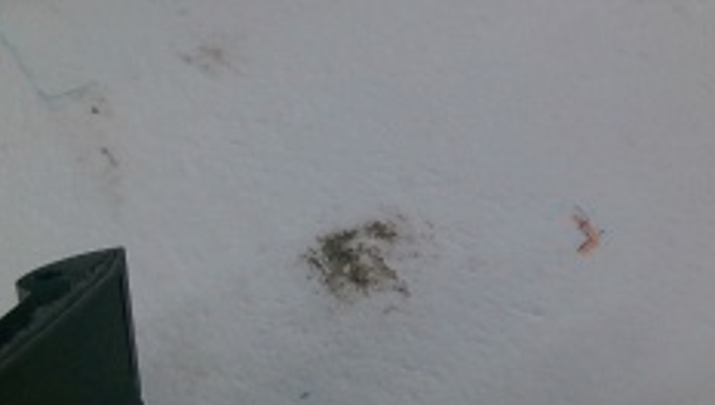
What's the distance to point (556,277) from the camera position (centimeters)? 15.4 centimeters.
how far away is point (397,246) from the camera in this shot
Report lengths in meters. 0.155 meters.
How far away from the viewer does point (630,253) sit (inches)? 6.3 inches.
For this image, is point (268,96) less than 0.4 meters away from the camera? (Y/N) Y.
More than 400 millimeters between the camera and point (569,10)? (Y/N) N.
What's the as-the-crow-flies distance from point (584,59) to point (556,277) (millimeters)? 79 millimeters.
